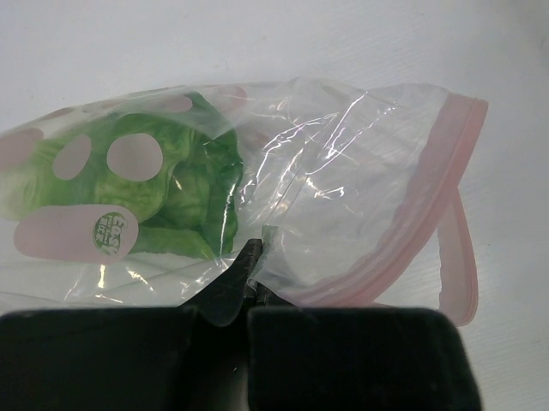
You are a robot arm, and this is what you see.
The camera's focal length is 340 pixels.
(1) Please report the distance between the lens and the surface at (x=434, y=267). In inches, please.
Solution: 10.1 in
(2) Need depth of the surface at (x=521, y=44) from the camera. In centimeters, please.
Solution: 25.4 cm
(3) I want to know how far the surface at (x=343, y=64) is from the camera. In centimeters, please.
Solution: 26.9 cm
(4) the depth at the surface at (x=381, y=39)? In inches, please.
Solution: 10.5 in
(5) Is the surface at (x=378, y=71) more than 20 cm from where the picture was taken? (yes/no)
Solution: yes
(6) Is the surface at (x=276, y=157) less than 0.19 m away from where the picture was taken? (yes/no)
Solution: no
